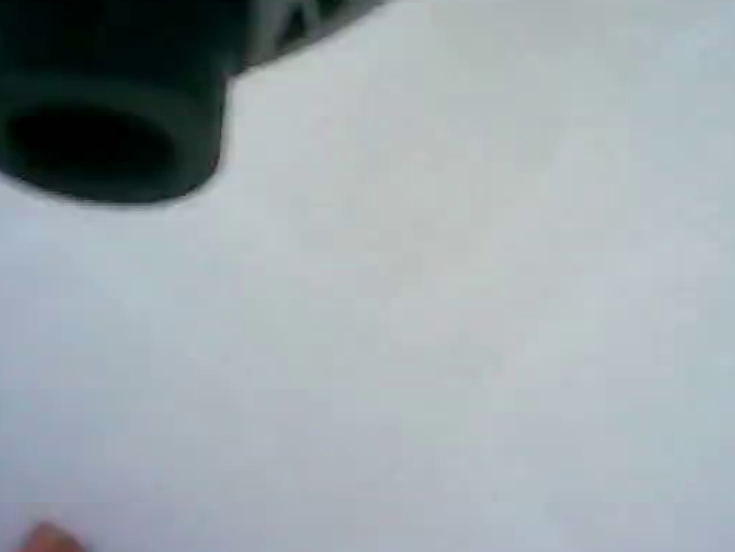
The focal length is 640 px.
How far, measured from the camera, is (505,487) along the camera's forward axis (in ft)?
0.850

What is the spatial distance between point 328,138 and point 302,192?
0.85 inches

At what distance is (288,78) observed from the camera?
0.742ft

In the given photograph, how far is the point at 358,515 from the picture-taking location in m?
0.261

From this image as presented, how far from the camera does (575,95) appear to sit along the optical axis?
0.229 meters

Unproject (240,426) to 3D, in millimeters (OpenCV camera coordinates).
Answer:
(-48, 57, 253)

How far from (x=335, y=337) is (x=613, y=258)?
0.110 metres

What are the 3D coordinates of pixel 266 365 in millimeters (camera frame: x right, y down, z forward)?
(-38, 34, 248)

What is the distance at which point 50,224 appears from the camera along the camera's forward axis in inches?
9.29

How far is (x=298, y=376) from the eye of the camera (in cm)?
24.9

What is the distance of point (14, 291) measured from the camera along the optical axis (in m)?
0.241

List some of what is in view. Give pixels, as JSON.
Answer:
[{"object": "black sleeve", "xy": [91, 131]}]

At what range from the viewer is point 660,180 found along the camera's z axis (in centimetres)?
23.5

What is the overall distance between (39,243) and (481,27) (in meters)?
0.176

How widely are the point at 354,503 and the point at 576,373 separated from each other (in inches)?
3.97
